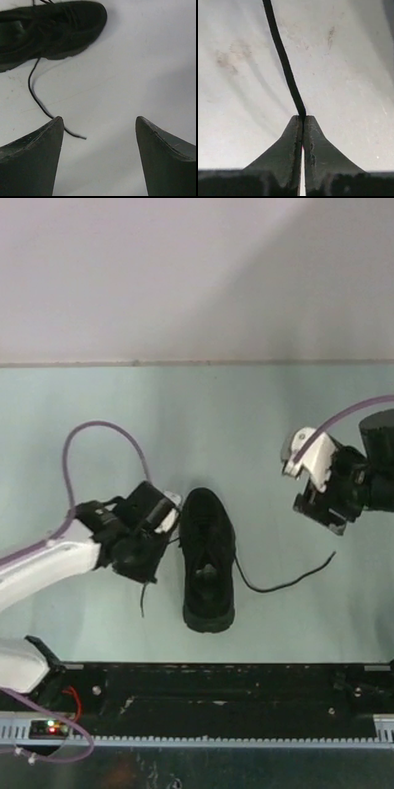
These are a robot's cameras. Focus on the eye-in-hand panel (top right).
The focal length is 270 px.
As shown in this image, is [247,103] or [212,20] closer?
[212,20]

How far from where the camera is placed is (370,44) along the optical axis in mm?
177

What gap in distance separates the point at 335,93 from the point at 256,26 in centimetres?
7.3

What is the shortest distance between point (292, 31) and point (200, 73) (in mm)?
70

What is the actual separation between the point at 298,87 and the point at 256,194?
0.16 meters

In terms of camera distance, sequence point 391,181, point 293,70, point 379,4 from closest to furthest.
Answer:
point 391,181 < point 379,4 < point 293,70

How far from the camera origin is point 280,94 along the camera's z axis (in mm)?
198

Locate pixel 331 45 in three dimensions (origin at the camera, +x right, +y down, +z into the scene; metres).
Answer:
(0.024, -0.035, 0.177)

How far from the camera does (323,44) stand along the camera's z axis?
17.7cm

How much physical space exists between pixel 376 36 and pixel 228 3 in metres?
0.09

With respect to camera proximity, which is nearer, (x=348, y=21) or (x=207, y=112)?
(x=348, y=21)

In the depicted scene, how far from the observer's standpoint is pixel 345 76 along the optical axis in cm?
19.0

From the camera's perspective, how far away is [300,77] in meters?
0.19

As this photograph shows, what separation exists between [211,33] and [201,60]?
0.02 m

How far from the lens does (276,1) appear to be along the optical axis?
0.16m

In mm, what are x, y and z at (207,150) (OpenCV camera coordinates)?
(-71, 43, 226)

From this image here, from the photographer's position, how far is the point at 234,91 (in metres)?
0.20

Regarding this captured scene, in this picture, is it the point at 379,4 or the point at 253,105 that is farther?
the point at 253,105

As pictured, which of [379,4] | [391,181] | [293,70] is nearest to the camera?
[391,181]

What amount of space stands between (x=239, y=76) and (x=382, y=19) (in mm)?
101

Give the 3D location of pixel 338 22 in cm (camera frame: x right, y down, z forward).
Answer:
(2.7, -4.7, 16.9)

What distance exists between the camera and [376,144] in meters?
0.23

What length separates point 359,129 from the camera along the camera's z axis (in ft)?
0.71
